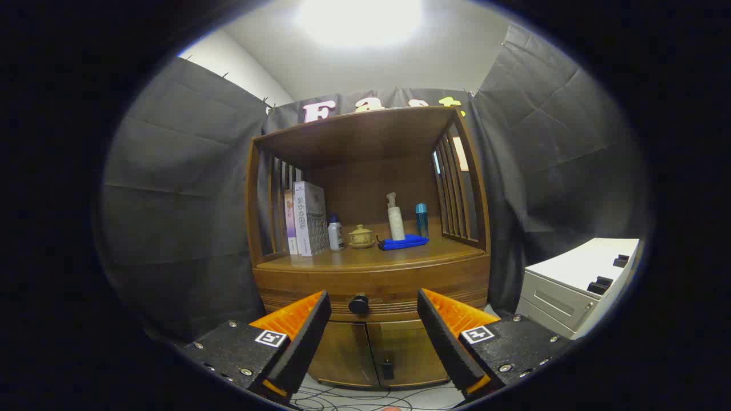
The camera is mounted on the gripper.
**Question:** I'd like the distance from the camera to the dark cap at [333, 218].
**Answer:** About 59.0 centimeters

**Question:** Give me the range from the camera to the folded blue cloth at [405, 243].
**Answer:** About 52.4 centimeters

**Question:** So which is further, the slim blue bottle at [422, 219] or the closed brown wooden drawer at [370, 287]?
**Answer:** The slim blue bottle

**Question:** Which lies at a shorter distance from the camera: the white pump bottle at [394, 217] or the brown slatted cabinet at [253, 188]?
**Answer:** The brown slatted cabinet

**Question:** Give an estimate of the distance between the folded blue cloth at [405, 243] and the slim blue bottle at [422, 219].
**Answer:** About 12.2 centimeters

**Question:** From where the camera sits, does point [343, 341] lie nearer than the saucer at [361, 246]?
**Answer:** Yes

